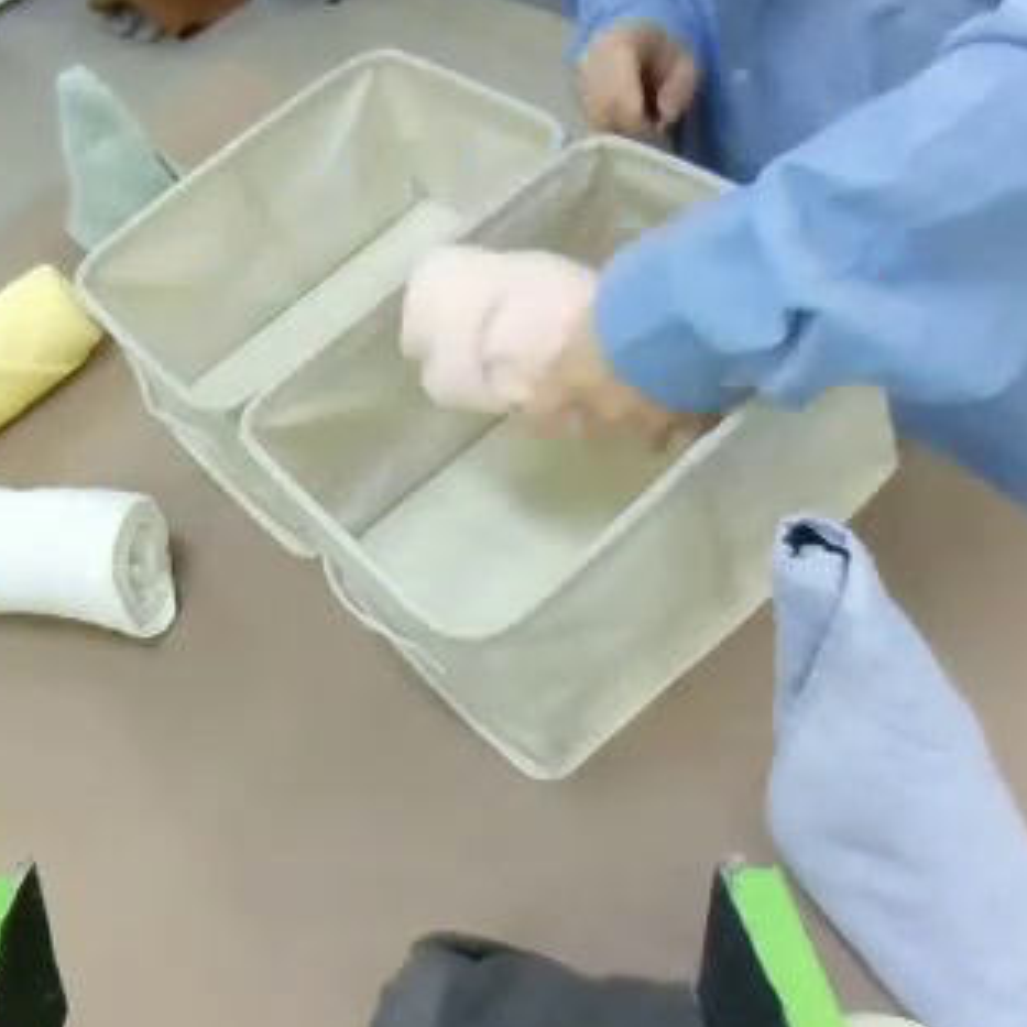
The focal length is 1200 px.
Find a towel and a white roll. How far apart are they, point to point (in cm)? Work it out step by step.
Towel: pixel (493, 321), depth ≈ 56.3 cm
White roll: pixel (8, 553), depth ≈ 74.9 cm
Offset across the image ≈ 30.8 cm
Depth offset = 74.9 - 56.3 = 18.6 cm
Straight-line distance = sqrt(offset across the image^2 + depth offset^2) = sqrt(30.8^2 + 18.6^2) = 36.0 cm
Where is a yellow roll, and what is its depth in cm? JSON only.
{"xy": [24, 345], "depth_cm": 89.2}
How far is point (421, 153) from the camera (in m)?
0.857
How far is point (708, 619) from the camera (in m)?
0.592
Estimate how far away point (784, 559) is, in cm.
41.8
